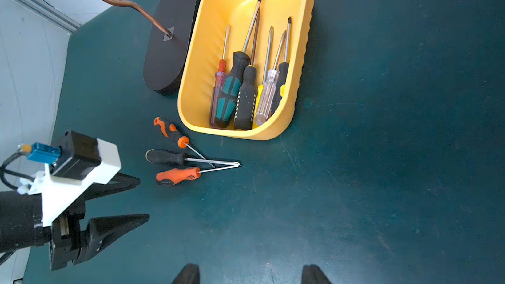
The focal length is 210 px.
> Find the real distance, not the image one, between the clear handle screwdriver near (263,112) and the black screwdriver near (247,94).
About 3.9cm
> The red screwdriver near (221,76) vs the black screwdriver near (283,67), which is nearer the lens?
The black screwdriver
